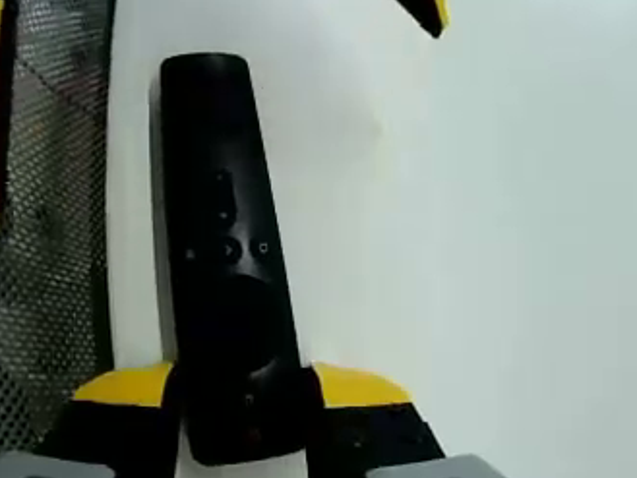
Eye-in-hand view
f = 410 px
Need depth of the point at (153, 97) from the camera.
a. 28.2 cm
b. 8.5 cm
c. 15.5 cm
c.

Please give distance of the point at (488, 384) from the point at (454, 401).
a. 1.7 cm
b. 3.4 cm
a.

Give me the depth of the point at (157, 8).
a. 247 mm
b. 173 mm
b.

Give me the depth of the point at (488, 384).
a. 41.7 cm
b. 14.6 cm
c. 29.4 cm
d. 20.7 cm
b.

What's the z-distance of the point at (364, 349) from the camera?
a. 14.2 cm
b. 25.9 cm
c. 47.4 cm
a.

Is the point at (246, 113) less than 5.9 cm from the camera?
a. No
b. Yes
a.

